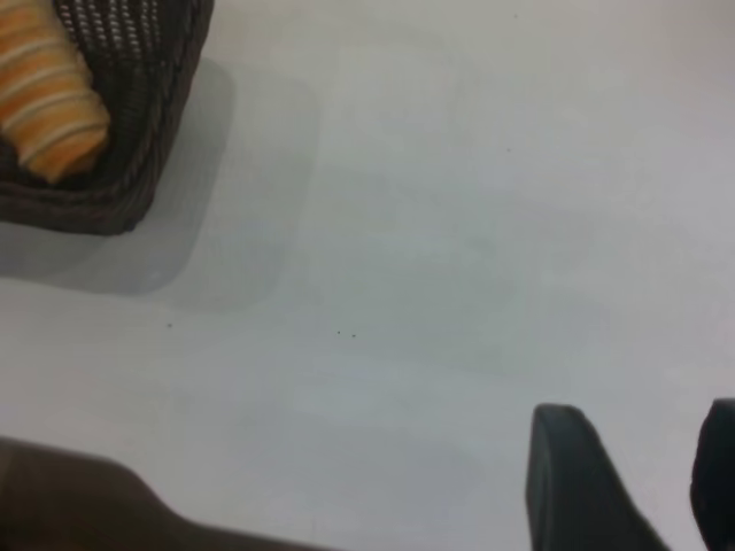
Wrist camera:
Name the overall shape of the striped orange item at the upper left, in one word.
Elongated
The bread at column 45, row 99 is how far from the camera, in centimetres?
Somewhere near 42.7 cm.
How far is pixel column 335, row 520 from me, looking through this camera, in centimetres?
Depth: 39.8 cm.
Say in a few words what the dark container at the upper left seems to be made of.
Woven wicker or plastic
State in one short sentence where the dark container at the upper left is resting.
It is resting on the white surface.
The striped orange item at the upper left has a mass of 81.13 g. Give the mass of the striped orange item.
81.13 g
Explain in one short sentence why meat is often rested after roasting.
Resting lets the juices redistribute so the meat stays moist when cut.
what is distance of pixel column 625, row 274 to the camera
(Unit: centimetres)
It's 48.5 cm away.
